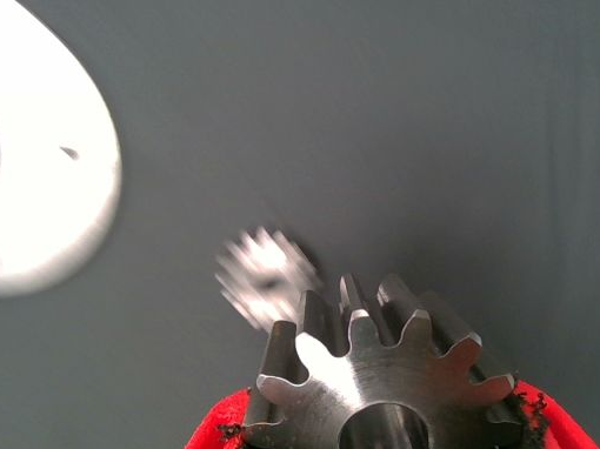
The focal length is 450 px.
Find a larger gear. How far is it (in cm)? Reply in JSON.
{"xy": [380, 434], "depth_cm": 8.7}
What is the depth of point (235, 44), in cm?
20.7
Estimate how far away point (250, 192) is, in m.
0.224
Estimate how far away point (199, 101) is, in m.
0.211
